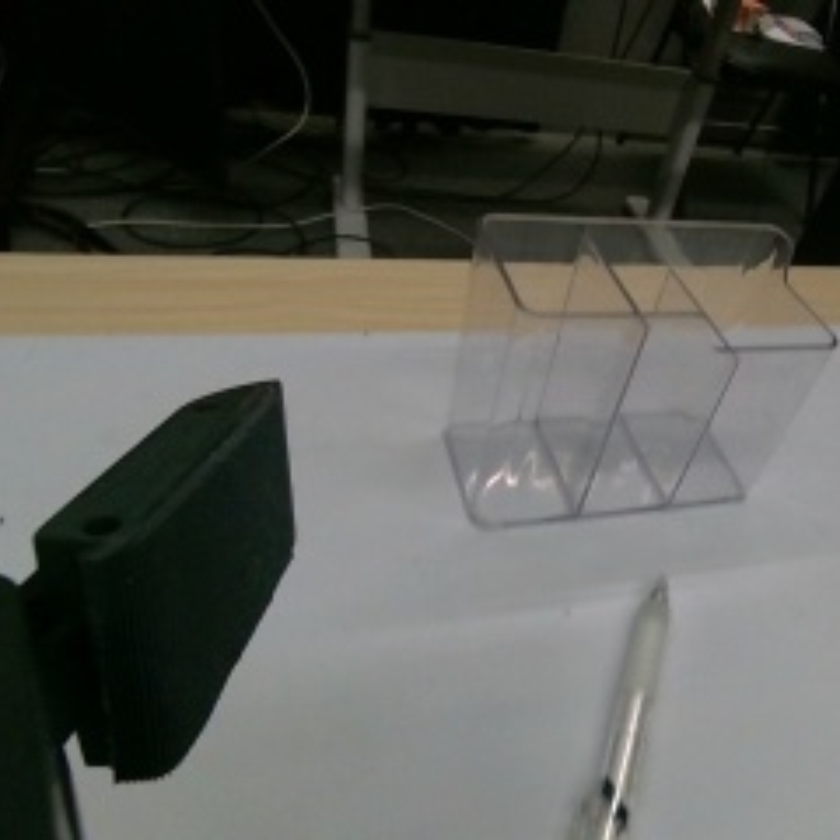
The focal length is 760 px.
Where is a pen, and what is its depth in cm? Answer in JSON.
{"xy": [607, 803], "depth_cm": 22.1}
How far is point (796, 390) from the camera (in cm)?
28.7
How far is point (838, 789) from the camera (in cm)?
24.2
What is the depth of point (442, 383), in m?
0.354
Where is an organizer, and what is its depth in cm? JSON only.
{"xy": [645, 348], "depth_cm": 24.9}
